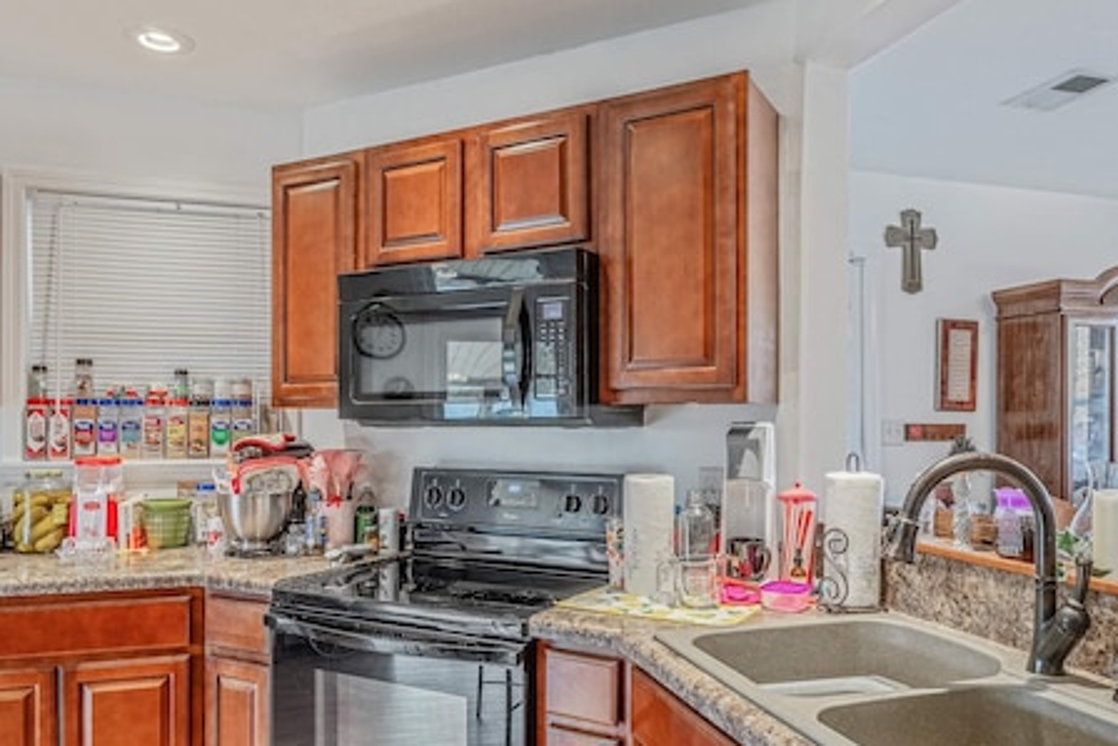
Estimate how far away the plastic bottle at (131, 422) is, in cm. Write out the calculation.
Opposite edges: (131, 386), (130, 458)
Actual span ≈ 23.6 cm
Span in pixels = sqrt((131 - 130)^2 + (458 - 386)^2) = 72 px
Focal length ≈ 890 px
Depth = focal length * actual span / span in pixels = 890 * 23.6 / 72 = 291.7 cm
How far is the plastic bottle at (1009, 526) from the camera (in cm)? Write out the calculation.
Opposite edges: (1012, 487), (1008, 557)
Actual span ≈ 13.1 cm
Span in pixels = sqrt((1012 - 1008)^2 + (557 - 487)^2) = 70 px
Depth = focal length * actual span / span in pixels = 890 * 13.1 / 70 = 166.6 cm
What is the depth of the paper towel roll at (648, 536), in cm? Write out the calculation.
Opposite edges: (648, 473), (648, 598)
Actual span ≈ 28.2 cm
Span in pixels = 598 - 473 = 125 px
Depth = focal length * actual span / span in pixels = 890 * 28.2 / 125 = 200.8 cm
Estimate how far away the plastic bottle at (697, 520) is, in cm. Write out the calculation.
Opposite edges: (697, 489), (698, 557)
Actual span ≈ 15.5 cm
Span in pixels = sqrt((698 - 697)^2 + (557 - 489)^2) = 68 px
Depth = focal length * actual span / span in pixels = 890 * 15.5 / 68 = 202.9 cm
